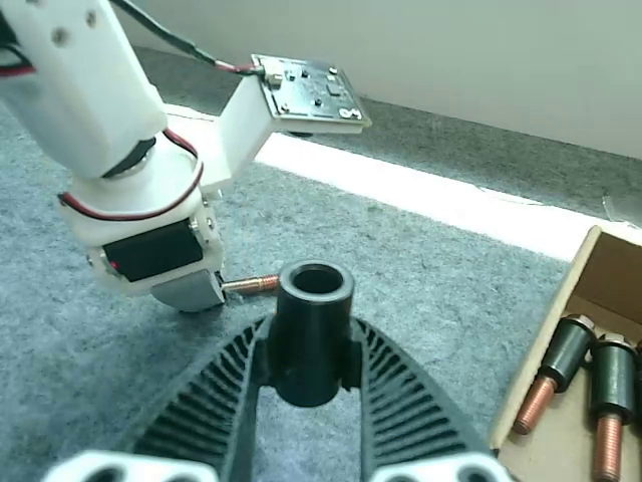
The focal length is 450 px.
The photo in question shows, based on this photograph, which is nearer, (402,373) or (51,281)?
(402,373)

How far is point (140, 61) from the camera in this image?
0.529 meters

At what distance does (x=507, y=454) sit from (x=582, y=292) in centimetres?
11.9

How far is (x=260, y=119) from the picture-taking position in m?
0.160

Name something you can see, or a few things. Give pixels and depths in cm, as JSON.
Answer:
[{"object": "bolt", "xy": [252, 286], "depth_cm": 26.6}, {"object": "black sleeve", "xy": [313, 325], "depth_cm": 11.1}]

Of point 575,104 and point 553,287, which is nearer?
point 553,287

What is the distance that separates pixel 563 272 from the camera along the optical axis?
0.295m

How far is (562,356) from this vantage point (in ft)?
0.735

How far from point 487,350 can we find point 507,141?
24.4 centimetres

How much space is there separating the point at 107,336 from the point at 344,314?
0.600ft

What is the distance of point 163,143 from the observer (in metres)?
0.174

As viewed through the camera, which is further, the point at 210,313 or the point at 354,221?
the point at 354,221

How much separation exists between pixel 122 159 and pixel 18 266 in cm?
18.2

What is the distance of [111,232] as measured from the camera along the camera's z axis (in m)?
0.161

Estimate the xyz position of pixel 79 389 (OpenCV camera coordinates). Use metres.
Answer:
(-0.123, 0.072, 0.221)

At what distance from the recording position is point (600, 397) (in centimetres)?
21.2

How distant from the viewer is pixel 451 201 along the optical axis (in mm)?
349

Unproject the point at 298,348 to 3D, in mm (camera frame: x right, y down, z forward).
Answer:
(-9, 27, 114)
